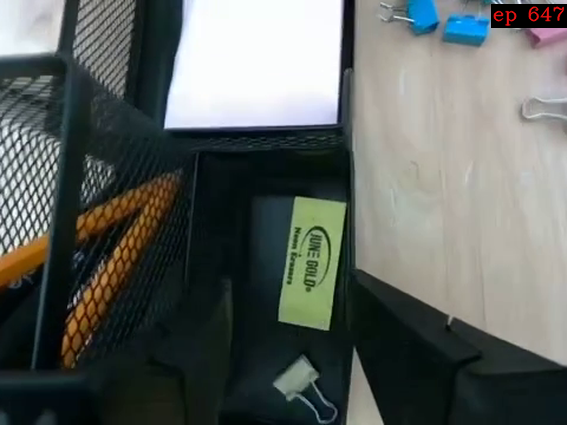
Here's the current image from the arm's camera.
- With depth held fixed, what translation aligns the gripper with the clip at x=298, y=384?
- Right 0.009 m; down 0.059 m
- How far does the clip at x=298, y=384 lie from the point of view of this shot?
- Roughly 0.152 m
